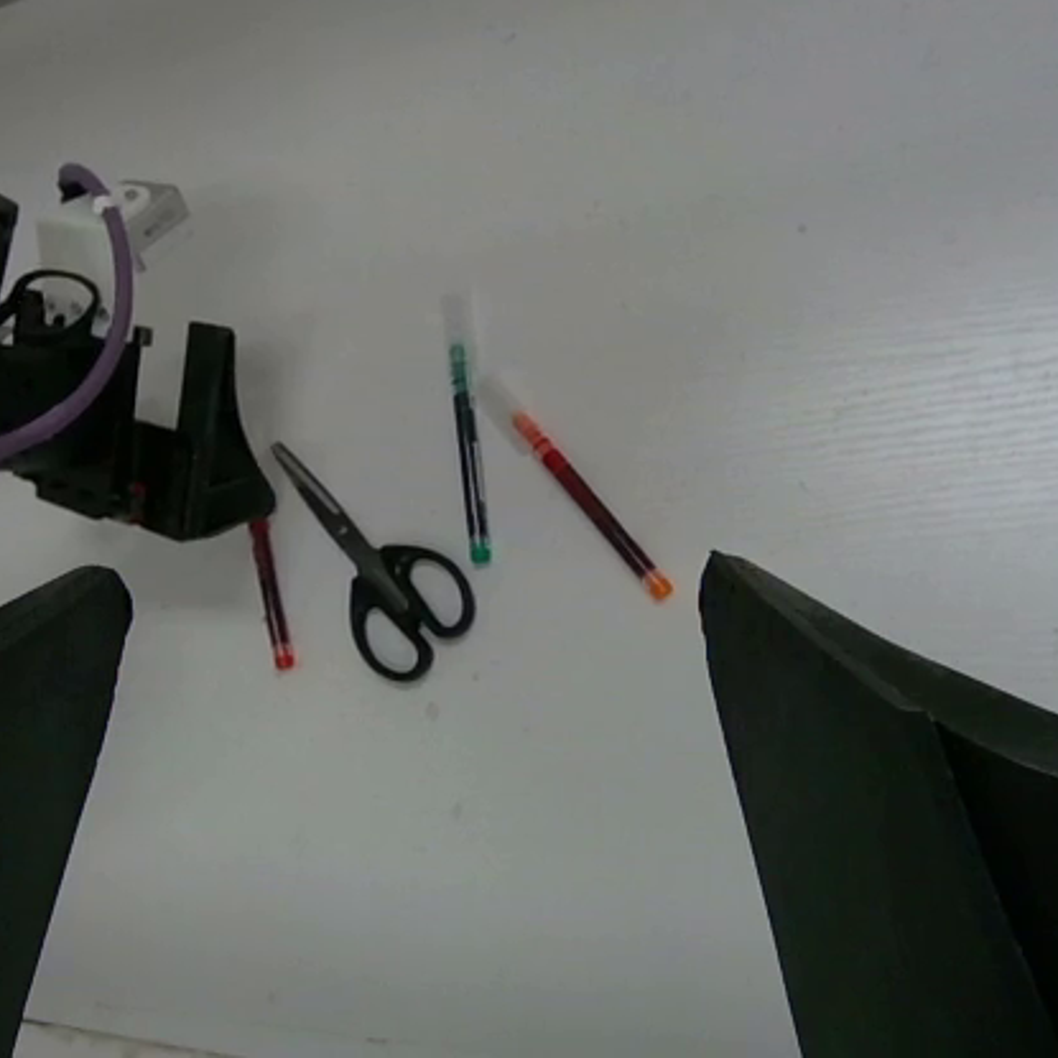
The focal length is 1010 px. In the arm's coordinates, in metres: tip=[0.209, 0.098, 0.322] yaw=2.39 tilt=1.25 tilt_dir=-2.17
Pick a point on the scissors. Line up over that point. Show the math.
Scissors: pixel (381, 587)
Going straight down, the gripper lands at: (764, 725)
Error right in the picture ≈ -0.172 m
Error up in the picture ≈ 0.073 m
Picture right, in the arm's axes = (cos(yaw), sin(yaw)) = (cos(2.39), sin(2.39)) = (-0.731, 0.683)
Picture up, in the arm's axes = (-sin(yaw), cos(yaw)) = (-0.683, -0.731)
Move = error right × picture right + error up × picture up = -0.172 × (-0.731, 0.683) + 0.073 × (-0.683, -0.731) = (0.076, -0.171) m
New position = tip + move = (0.209, 0.098) + (0.076, -0.171) = (0.285, -0.073) m
Distance to move = √(0.076² + (-0.171)²) = 0.187 m
Lined up to begin with (within 0.02 m)? 0.187 ≥ 0.02, so no
